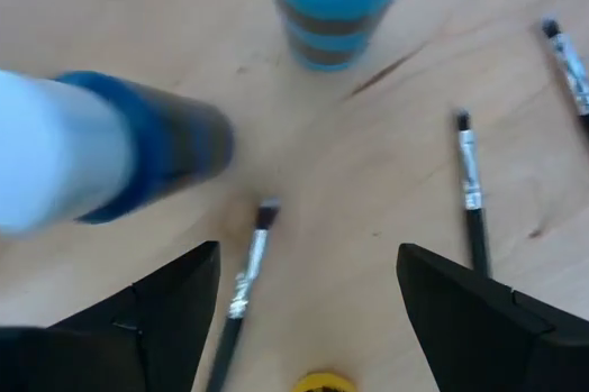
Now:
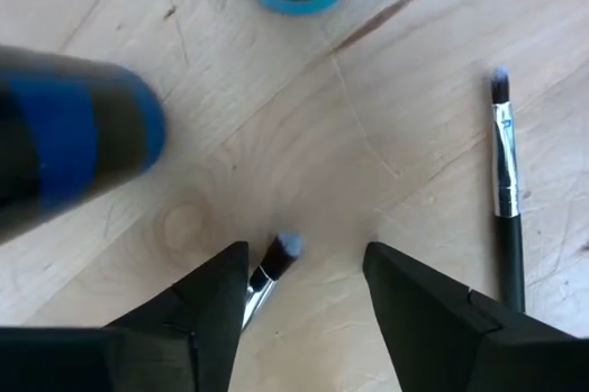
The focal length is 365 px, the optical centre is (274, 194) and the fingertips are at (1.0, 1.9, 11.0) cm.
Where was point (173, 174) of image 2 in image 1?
[236, 176]
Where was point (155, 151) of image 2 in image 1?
[226, 160]
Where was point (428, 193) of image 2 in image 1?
[416, 192]
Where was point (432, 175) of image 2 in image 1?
[418, 179]
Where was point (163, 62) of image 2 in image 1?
[235, 100]
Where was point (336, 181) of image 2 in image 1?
[351, 182]
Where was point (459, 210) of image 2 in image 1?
[439, 204]
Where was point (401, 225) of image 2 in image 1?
[398, 214]
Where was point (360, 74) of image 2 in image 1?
[368, 109]
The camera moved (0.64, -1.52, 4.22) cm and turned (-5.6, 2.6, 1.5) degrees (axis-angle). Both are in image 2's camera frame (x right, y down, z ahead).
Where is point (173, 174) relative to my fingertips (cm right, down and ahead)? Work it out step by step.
Match in image 1: (236, 176)
Lens distortion: small
With the camera's turn undone = (236, 176) rotated by (5.6, -2.6, -1.5) degrees = (218, 141)
Parallax in x = 218 - 173 = 45 px
Pixels from centre = 218 - 274 = -56 px
Depth = (focal length × move right - pixels from centre × move ahead) / parallax = (365 × 0.64 - (-56) × 4.22) / 45 = (233.6 - (-236.32)) / 45 = 469.92 / 45 = 10.4 cm
Right of the camera = (x - centre x) × depth / focal length = (173 - 274) × 10.4 / 365 = -2.9 cm
Down from the camera = (y - centre y) × depth / focal length = (174 - 194) × 10.4 / 365 = -0.6 cm
From the fingertips = (right, down, depth) - fingertips = (-2.9, -0.6, 10.4) - (1.0, 1.9, 11.0) = (-3.9, -2.5, -0.6) cm
Would the fingertips close on that exact spot? no
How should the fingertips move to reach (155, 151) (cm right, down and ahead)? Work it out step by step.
Match in image 1: (226, 160)
Lens distortion: small
With the camera's turn undone = (226, 160) rotated by (5.6, -2.6, -1.5) degrees = (207, 125)
Parallax in x = 207 - 155 = 52 px
Pixels from centre = 207 - 274 = -67 px
Depth = (focal length × move right - pixels from centre × move ahead) / parallax = (365 × 0.64 - (-67) × 4.22) / 52 = (233.6 - (-282.74)) / 52 = 516.34 / 52 = 9.9 cm
Right of the camera = (x - centre x) × depth / focal length = (155 - 274) × 9.9 / 365 = -3.2 cm
Down from the camera = (y - centre y) × depth / focal length = (151 - 194) × 9.9 / 365 = -1.2 cm
From the fingertips = (right, down, depth) - fingertips = (-3.2, -1.2, 9.9) - (1.0, 1.9, 11.0) = (-4.2, -3.1, -1.1) cm
Would the fingertips close on that exact spot? no
